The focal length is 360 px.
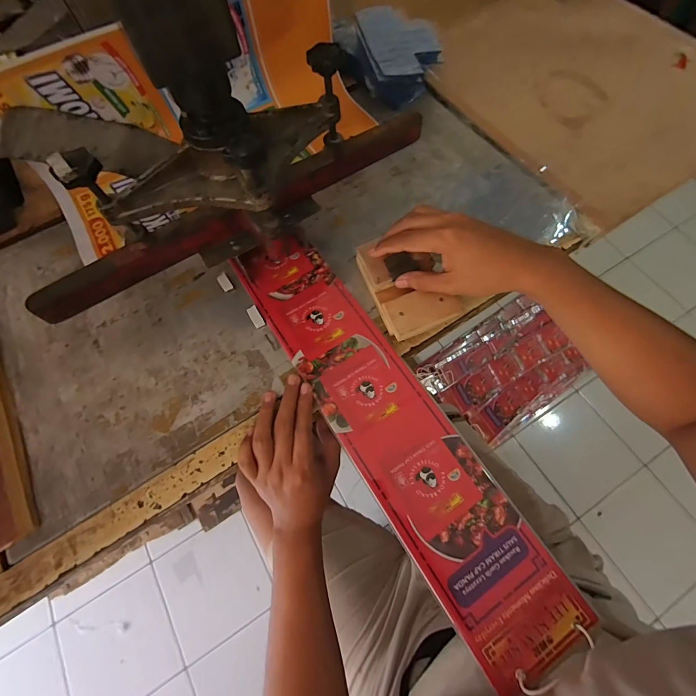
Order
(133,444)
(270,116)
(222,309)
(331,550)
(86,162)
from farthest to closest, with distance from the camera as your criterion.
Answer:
(331,550), (222,309), (133,444), (270,116), (86,162)

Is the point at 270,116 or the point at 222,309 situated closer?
the point at 270,116

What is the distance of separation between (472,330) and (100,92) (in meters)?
1.293

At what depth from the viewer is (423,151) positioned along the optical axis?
21.23 inches

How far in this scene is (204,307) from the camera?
446 mm

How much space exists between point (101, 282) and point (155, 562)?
112.2 centimetres

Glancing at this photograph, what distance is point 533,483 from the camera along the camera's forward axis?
1.233m

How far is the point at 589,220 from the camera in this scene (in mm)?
472

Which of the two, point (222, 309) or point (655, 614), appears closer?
point (222, 309)

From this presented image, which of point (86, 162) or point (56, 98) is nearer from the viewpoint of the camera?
point (86, 162)

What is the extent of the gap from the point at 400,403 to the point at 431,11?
780 millimetres

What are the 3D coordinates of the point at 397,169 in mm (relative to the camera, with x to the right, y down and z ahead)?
(73, -266, 525)

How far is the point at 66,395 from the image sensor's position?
0.411 metres

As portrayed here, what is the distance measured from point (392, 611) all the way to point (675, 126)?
2.729 ft

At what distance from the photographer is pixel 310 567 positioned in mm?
404

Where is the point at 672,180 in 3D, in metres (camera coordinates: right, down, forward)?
(0.457, -0.235, 0.491)

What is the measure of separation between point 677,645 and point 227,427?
1.320ft

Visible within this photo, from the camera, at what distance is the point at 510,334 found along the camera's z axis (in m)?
1.294

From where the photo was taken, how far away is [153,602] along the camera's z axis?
1.110 meters

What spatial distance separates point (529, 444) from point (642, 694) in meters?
1.114

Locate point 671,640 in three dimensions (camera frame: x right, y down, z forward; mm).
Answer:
(229, 207, 255)

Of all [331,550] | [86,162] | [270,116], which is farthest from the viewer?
[331,550]

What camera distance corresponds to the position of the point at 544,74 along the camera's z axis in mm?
582
